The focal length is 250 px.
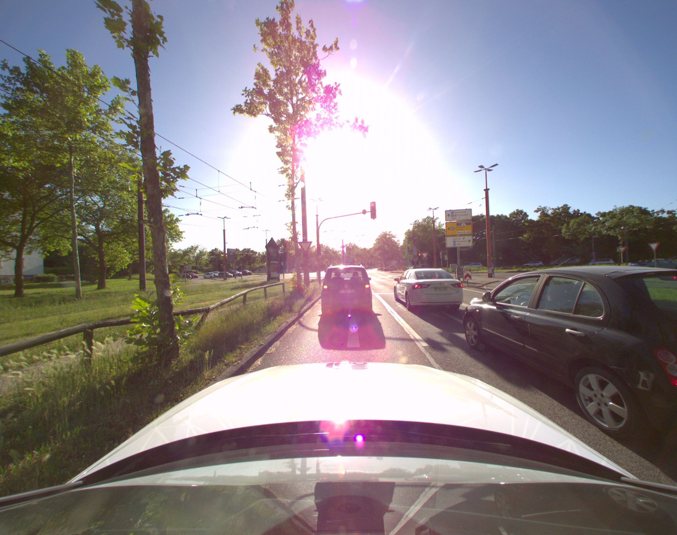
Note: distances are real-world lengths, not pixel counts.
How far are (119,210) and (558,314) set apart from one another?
3100 centimetres

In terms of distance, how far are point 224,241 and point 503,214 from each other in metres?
70.5

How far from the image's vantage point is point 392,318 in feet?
24.9

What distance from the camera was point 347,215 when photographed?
58.1ft

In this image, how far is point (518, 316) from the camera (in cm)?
344

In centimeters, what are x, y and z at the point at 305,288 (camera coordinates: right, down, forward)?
(-192, 111, 1285)

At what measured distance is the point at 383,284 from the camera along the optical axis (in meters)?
23.2

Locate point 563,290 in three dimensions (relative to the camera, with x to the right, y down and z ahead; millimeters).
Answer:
(2768, 307, 3178)

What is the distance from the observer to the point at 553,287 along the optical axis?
129 inches

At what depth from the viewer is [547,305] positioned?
11.1ft

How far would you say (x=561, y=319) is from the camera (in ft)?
9.14

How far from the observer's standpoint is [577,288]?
278 cm

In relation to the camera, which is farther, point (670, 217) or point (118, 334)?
point (670, 217)

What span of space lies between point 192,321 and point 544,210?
259 ft

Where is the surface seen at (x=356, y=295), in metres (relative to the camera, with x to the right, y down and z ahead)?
(0.41, 0.94, 8.06)

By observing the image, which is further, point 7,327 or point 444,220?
point 444,220

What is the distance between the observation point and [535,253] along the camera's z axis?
60878 mm

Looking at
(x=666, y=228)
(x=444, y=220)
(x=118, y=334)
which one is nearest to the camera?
(x=118, y=334)

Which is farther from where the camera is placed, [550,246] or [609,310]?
[550,246]

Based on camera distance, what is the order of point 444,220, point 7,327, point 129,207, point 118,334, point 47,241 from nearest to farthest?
point 118,334
point 7,327
point 444,220
point 129,207
point 47,241

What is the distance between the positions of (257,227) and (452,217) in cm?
1707

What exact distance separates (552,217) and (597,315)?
75.7m

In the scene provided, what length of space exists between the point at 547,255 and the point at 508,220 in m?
12.3
